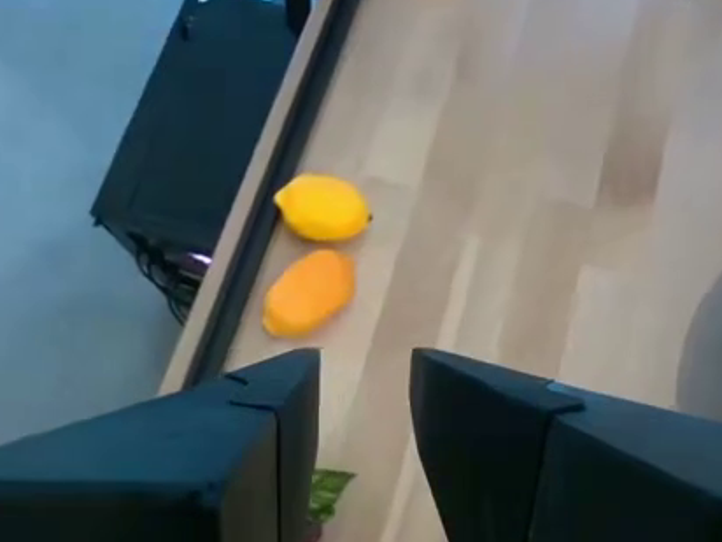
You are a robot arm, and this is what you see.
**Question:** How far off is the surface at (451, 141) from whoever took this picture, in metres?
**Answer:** The surface at (451, 141) sits about 0.49 metres away.

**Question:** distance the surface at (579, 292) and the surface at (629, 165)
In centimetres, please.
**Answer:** I get 13 centimetres.

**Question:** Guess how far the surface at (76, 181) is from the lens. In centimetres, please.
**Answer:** Roughly 128 centimetres.

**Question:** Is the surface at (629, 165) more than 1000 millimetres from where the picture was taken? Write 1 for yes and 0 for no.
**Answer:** 0

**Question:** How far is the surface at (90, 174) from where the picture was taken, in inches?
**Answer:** Around 51 inches.

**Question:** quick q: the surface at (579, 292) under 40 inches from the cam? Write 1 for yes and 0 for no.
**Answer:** 1

